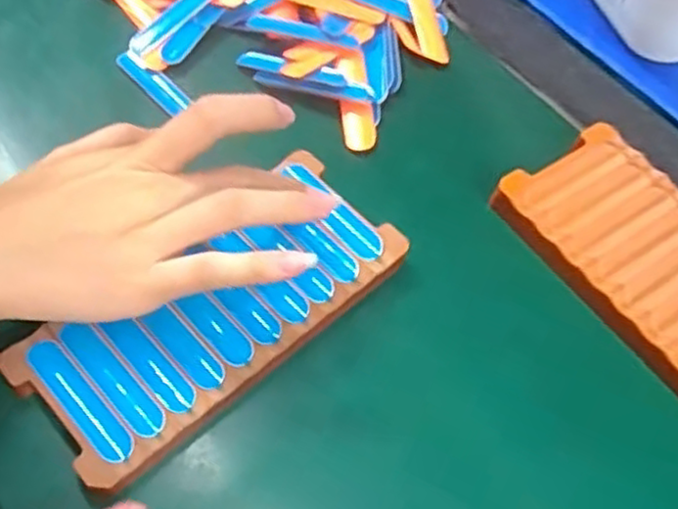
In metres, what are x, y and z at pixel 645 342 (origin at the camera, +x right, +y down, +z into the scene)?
(0.128, 0.039, 0.330)

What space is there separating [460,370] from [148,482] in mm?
143

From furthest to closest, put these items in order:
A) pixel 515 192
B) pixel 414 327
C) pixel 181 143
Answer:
pixel 515 192
pixel 414 327
pixel 181 143

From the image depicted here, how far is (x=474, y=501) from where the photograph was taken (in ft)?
0.975

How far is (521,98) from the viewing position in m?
0.415

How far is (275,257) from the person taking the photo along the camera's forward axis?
0.265 m

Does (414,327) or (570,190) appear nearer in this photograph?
(414,327)

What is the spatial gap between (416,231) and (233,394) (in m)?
0.124

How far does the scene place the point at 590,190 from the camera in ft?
1.207

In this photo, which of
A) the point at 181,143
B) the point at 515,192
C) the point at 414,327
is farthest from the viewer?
the point at 515,192

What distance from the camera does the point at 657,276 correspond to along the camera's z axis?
0.347 meters

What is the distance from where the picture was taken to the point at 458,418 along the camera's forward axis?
311mm

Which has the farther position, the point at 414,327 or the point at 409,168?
the point at 409,168

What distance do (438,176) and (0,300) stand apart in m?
0.223

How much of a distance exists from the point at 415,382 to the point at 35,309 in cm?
16.4

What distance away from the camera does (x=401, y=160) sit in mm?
379

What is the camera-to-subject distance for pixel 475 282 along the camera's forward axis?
13.49 inches

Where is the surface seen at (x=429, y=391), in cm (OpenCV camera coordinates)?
(3.7, 6.0, 31.5)

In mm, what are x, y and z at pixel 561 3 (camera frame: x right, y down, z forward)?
(125, -146, 457)

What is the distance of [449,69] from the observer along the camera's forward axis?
16.49 inches

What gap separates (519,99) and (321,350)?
0.632 ft

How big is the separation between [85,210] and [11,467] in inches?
4.27

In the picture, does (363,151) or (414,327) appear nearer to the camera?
(414,327)
